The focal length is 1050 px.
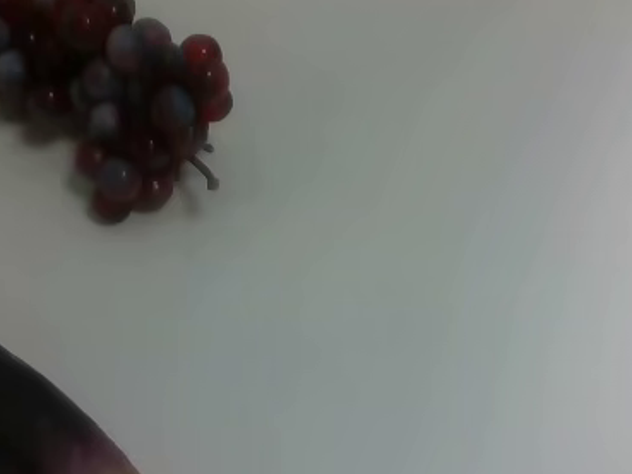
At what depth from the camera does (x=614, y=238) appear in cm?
46.4

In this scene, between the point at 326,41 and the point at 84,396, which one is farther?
the point at 326,41

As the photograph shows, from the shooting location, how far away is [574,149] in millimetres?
497

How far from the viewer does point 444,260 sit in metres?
0.460

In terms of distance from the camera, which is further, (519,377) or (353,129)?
(353,129)

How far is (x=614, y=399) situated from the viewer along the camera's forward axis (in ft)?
1.361

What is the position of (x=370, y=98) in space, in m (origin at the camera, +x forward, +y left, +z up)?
(0.523, -0.027, 0.068)

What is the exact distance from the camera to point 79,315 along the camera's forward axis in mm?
448

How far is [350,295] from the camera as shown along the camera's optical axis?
45.0 centimetres

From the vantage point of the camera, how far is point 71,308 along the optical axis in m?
0.450

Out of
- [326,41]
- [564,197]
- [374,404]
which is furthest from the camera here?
[326,41]

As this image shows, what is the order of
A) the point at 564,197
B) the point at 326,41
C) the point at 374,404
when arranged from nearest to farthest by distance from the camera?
1. the point at 374,404
2. the point at 564,197
3. the point at 326,41

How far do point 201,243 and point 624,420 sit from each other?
196mm

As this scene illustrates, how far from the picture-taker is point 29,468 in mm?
372

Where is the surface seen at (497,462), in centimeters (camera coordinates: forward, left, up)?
(39.9, -7.0, -8.7)

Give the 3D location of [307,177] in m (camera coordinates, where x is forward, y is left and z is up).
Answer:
(0.492, 0.004, 0.028)

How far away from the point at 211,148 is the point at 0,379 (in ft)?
0.478

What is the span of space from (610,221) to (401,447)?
148 millimetres

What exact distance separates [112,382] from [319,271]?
10.0 centimetres

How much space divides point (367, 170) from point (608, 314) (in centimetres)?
13.0

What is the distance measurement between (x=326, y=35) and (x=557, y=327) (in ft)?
0.675

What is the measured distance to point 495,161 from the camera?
494mm

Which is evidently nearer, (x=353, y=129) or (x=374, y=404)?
(x=374, y=404)
